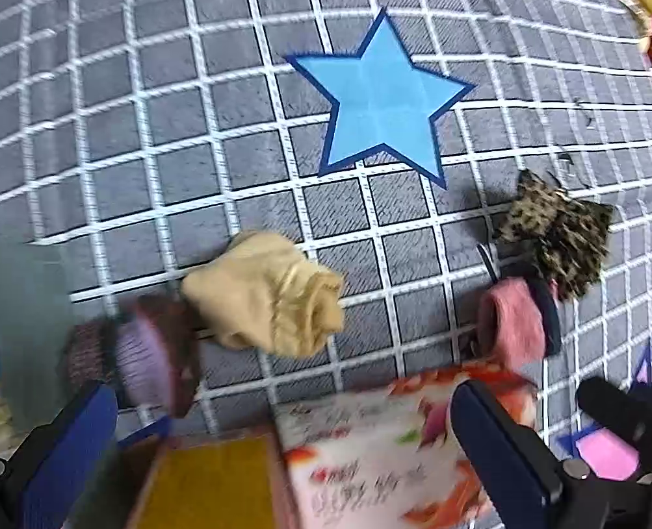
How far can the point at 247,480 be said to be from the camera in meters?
0.169

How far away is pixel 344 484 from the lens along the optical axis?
17.7cm

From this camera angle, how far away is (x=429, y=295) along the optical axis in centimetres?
24.8

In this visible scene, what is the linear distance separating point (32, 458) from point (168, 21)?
0.835 feet

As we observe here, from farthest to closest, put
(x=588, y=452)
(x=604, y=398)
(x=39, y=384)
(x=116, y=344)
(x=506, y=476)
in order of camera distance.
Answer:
(x=588, y=452)
(x=116, y=344)
(x=39, y=384)
(x=604, y=398)
(x=506, y=476)

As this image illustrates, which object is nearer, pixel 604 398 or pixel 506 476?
pixel 506 476

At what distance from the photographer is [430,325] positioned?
24.9 centimetres

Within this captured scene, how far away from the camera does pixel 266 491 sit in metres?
0.159

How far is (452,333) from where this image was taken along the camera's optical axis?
0.828ft

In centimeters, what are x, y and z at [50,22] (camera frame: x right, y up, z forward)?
(-19.0, 17.6, 19.3)

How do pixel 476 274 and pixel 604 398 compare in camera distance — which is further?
pixel 476 274

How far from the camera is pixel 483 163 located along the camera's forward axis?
25.2cm

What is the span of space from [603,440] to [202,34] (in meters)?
0.468

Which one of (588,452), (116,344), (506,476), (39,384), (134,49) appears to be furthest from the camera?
(588,452)

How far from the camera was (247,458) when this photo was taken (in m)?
0.191

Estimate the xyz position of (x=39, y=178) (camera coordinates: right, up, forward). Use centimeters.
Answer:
(-18.0, 5.6, 20.1)

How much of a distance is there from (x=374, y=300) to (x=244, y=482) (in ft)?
0.426

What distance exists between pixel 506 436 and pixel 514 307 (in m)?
0.157

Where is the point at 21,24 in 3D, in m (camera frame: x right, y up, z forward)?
(-0.218, 0.181, 0.188)

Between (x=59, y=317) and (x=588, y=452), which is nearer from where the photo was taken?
(x=59, y=317)

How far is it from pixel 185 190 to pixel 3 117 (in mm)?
150

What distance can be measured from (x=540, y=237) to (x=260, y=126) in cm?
19.1

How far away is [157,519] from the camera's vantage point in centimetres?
13.7
